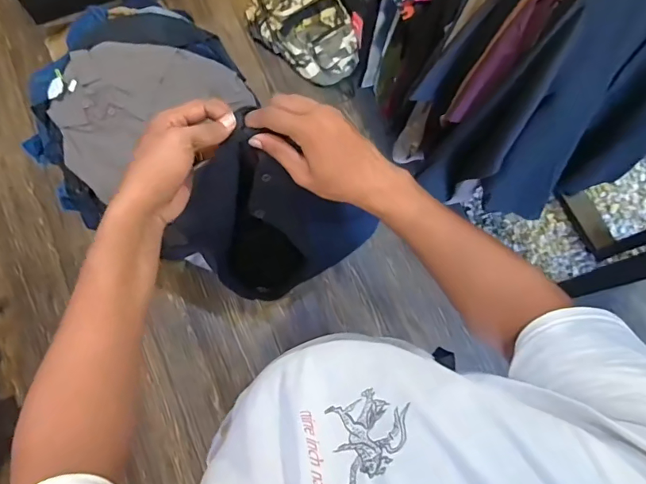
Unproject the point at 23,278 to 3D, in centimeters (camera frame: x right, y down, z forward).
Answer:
(-103.6, 12.5, 153.3)

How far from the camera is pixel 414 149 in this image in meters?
1.179

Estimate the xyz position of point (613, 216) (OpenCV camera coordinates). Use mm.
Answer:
(985, -87, 1545)

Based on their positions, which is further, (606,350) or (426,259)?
(426,259)

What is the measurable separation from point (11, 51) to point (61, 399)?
1.925 m

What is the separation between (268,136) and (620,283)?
1.535m

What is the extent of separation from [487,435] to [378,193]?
227mm

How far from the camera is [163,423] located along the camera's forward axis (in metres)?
1.408

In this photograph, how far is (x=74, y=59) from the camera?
104.4 centimetres

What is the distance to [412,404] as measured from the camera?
33.0 centimetres

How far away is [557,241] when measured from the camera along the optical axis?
1.526 metres

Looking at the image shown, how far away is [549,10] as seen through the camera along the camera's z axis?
2.083 feet

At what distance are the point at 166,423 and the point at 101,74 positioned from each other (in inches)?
40.73

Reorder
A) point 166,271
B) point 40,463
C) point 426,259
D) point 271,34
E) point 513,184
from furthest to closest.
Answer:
point 271,34 > point 166,271 > point 513,184 > point 426,259 > point 40,463

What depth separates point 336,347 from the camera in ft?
1.492

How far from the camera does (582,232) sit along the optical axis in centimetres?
151.7

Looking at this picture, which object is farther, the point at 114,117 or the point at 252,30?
the point at 252,30

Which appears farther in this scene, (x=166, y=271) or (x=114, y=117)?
(x=166, y=271)

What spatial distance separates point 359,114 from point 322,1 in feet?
1.387

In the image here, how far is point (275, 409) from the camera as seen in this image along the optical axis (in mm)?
399

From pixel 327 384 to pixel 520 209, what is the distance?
31.69 inches

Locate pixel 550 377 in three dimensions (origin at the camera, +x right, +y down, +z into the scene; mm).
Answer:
(185, 110, 367)

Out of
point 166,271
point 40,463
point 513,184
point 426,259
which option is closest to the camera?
point 40,463
